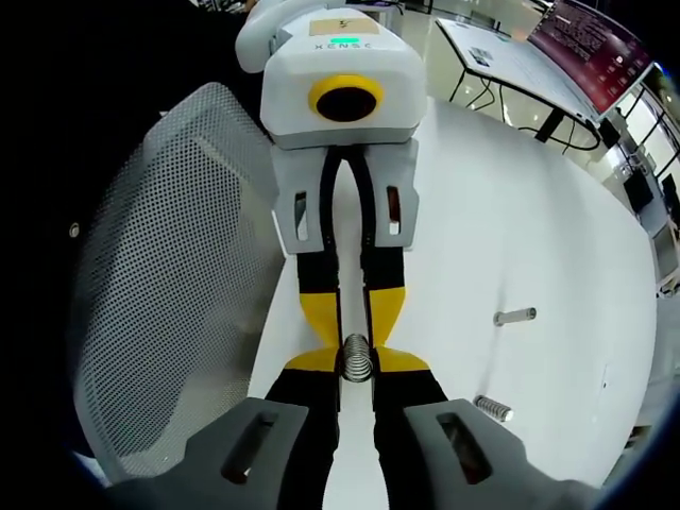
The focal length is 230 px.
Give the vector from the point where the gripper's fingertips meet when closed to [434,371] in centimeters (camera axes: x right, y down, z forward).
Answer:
(7.9, 5.7, 6.1)

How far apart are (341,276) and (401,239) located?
0.369ft

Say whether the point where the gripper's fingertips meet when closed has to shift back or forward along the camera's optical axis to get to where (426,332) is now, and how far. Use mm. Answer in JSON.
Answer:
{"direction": "forward", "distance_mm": 76}

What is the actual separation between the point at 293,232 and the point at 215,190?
11.5 centimetres

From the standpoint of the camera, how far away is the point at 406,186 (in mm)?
119

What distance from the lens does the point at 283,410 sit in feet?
0.173

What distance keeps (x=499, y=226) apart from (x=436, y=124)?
0.633 feet

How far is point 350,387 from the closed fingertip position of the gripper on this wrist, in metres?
0.089

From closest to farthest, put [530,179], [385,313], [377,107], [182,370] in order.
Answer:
[377,107], [385,313], [182,370], [530,179]

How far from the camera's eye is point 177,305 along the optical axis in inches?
6.07

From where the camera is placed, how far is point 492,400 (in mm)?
156

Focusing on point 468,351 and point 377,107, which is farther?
point 468,351

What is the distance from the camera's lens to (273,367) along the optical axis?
0.627 ft

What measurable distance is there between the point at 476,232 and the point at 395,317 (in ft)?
0.590

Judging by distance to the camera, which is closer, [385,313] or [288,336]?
[385,313]

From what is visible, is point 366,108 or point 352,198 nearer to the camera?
point 366,108

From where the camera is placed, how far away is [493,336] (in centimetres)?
19.5

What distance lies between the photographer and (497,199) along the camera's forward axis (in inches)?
10.05

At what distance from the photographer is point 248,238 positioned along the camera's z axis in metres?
0.224

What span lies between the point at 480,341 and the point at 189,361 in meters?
0.298

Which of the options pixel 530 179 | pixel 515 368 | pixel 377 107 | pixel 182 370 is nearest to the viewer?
pixel 377 107

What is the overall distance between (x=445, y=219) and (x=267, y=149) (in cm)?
21.1

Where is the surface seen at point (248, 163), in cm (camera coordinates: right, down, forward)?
(-10.1, -8.7, 19.6)

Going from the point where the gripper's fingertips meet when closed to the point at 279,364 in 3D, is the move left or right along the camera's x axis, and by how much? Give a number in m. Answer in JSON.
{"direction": "left", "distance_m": 0.072}

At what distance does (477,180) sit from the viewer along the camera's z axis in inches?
10.46

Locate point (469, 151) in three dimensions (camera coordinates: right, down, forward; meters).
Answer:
(0.183, -0.151, 0.286)

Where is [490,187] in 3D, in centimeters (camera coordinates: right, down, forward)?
(19.6, -8.8, 26.2)
